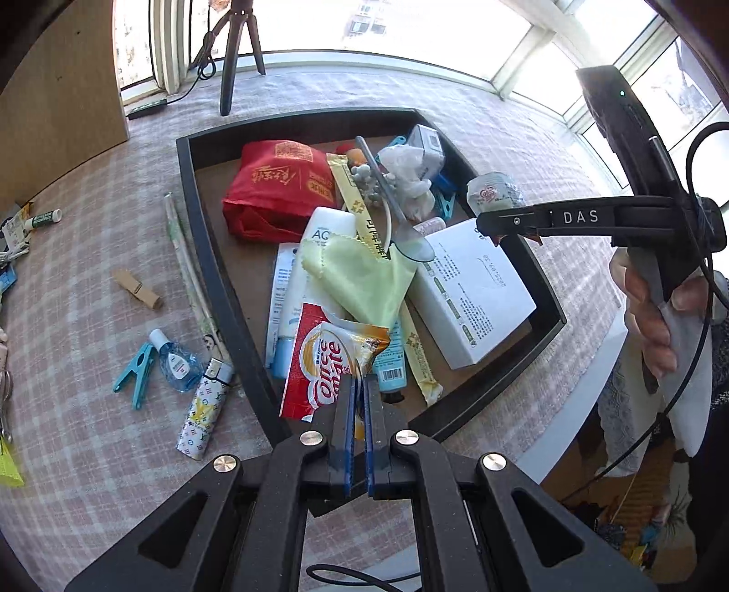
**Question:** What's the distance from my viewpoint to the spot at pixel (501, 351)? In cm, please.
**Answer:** Roughly 27.6 centimetres.

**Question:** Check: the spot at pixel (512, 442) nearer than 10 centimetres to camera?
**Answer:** No.

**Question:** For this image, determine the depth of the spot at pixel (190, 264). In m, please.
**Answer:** Roughly 0.211 metres.

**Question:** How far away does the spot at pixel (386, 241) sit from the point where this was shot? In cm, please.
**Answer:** Roughly 25.9 centimetres.

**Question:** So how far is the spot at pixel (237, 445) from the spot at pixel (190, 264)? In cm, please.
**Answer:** Roughly 15.6 centimetres.

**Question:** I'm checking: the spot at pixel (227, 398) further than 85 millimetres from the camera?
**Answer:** Yes.

